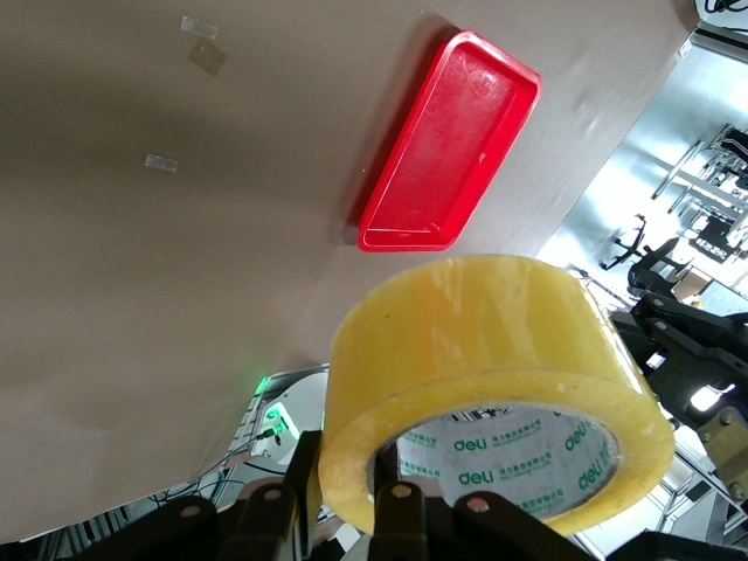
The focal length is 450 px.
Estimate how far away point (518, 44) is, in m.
0.683
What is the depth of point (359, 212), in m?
0.696
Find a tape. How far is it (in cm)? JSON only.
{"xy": [486, 362], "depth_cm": 11.1}
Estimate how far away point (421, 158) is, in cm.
70.5
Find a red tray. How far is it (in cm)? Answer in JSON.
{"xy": [479, 94], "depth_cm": 69.5}
